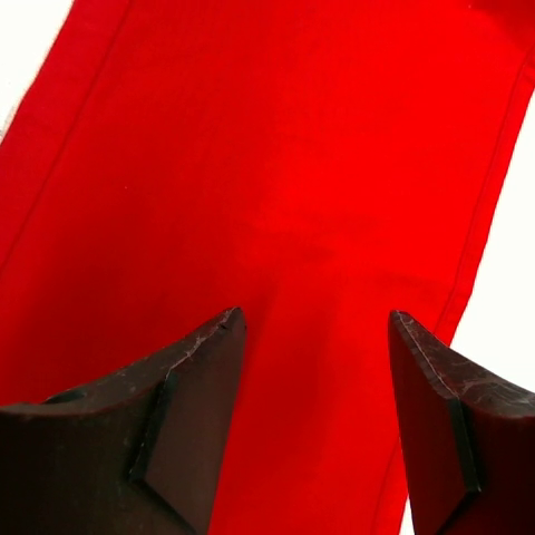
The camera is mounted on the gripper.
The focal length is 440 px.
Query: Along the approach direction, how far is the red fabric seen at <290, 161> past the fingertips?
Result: 8.0 centimeters
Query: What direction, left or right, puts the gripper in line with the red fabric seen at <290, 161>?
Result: left
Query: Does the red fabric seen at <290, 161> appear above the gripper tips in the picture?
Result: yes
